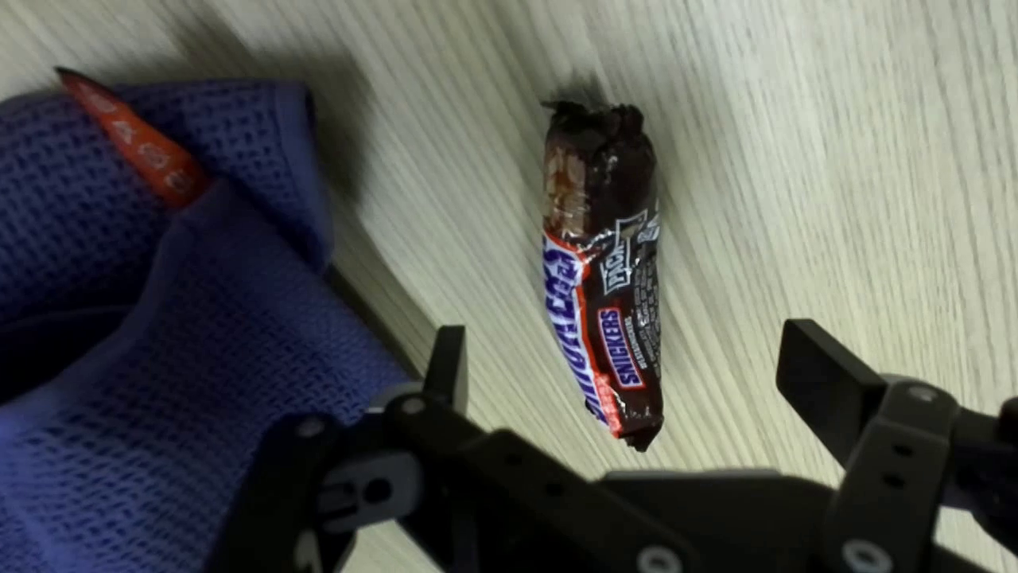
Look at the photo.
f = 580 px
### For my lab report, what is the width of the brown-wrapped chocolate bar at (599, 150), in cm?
~3.8cm

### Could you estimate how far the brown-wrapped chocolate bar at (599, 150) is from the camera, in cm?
~15.6cm

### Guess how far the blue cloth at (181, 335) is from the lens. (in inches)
~6.2in

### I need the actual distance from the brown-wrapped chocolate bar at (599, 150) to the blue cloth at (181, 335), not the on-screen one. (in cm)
~12.3cm

